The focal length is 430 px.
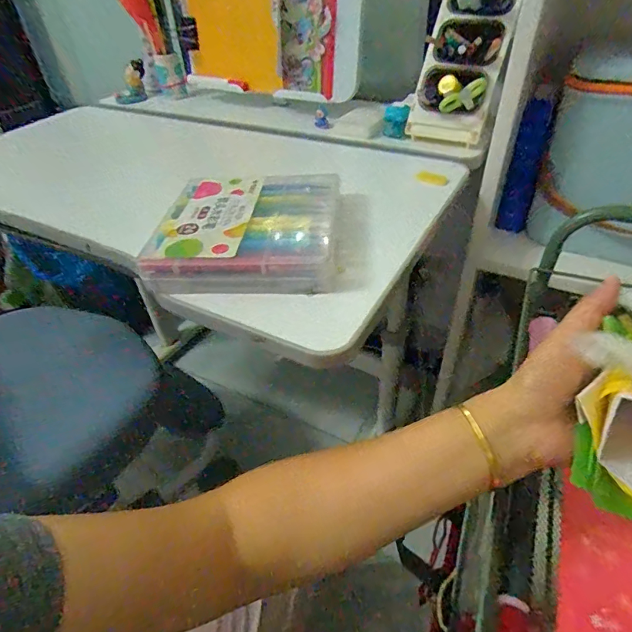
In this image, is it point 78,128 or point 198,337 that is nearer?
point 78,128

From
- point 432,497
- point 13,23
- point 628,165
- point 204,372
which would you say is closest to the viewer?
point 432,497

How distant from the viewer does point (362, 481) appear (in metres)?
0.299

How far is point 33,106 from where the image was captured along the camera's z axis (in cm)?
121.6

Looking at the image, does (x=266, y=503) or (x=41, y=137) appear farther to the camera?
(x=41, y=137)

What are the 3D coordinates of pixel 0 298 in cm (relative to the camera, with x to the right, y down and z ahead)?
(-79.5, -4.5, 108.1)

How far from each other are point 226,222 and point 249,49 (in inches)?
25.47

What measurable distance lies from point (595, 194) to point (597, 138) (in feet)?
0.227

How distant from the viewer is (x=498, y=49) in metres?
0.550

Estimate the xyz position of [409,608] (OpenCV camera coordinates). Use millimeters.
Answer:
(112, 352, 515)

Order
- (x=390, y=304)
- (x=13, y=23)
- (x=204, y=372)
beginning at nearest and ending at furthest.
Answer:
(x=390, y=304)
(x=13, y=23)
(x=204, y=372)

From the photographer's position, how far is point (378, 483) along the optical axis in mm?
296

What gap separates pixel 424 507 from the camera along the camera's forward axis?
29.1 cm

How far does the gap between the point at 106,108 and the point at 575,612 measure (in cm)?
102.1

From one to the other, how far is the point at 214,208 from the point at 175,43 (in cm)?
52.1

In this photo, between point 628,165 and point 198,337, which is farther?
point 198,337

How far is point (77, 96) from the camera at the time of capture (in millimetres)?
1163

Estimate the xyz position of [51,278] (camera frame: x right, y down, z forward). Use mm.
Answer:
(-656, -94, 1062)

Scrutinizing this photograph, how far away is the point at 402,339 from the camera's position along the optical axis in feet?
2.452

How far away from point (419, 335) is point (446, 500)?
47.1 centimetres

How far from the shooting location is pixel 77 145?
0.842 meters

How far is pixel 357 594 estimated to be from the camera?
0.531 metres

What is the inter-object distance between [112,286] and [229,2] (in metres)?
0.667
